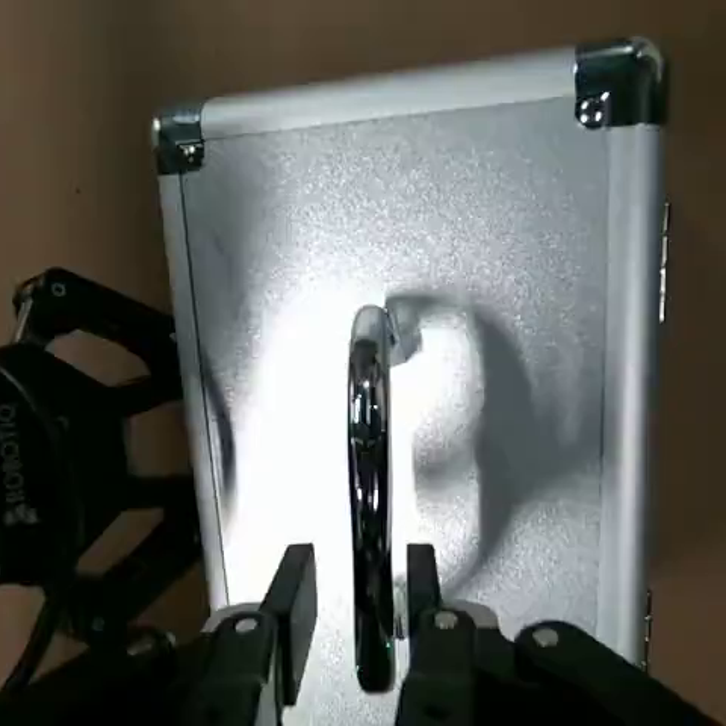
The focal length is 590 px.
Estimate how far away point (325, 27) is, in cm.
32.2
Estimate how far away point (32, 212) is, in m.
0.413
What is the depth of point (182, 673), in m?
0.098
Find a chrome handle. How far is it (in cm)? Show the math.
Pixel: (368, 454)
Edges: (371, 306), (371, 690)
Apparent span = 690 - 306 = 384 px
True span ≈ 9.6 cm
Distance = focal length * true span / apparent span = 590 * 9.6 / 384 = 14.8 cm
